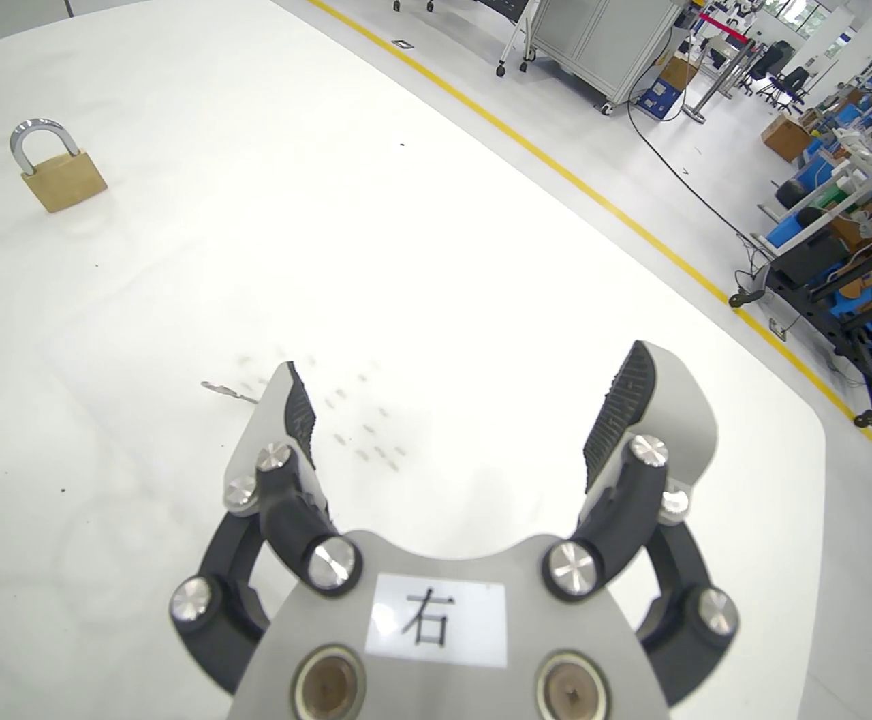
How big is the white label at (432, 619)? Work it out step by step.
Physical size ≈ 2.2 cm
Edges: (370, 614), (506, 626)
Size in the image = √((506 − 370)² + (626 − 614)²) = 137 px
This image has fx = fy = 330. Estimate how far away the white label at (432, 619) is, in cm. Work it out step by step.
Depth = focal length × physical size ÷ size in the image = 330 × 2.2 ÷ 137 = 5.3 cm
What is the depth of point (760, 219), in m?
2.271
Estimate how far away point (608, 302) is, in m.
0.317
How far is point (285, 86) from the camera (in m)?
0.348
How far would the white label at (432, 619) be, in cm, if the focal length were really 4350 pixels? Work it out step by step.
Depth = focal length × physical size ÷ size in the image = 4350 × 2.2 ÷ 137 = 69.9 cm
